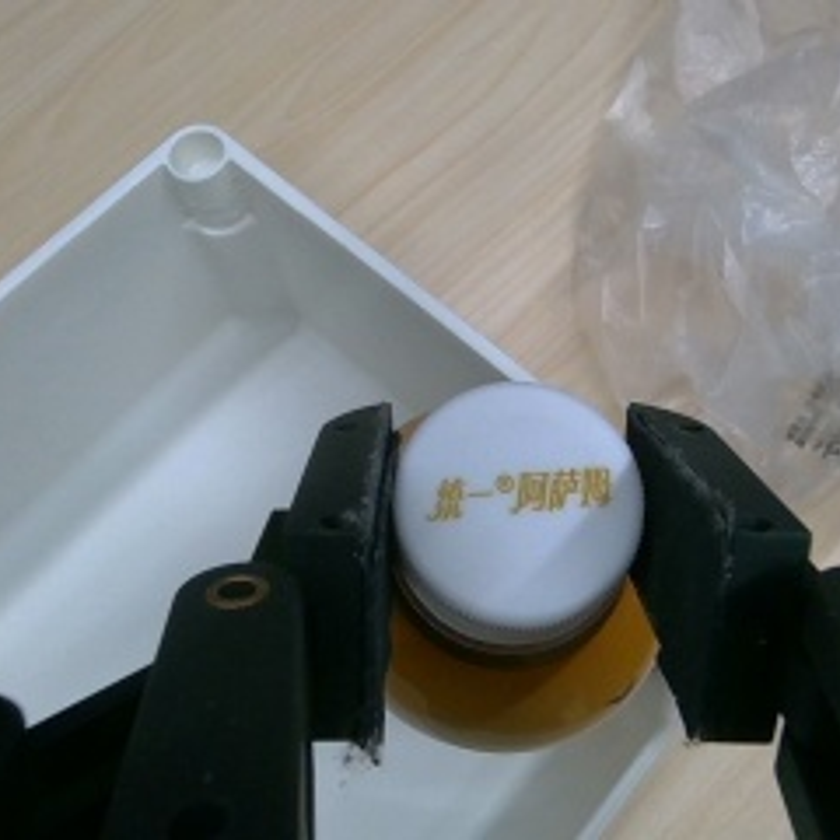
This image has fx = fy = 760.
Determine the 3D coordinates of the bottle in the camera frame, defined as x right, y down, z forward, and express them in mm.
(9, 24, 84)

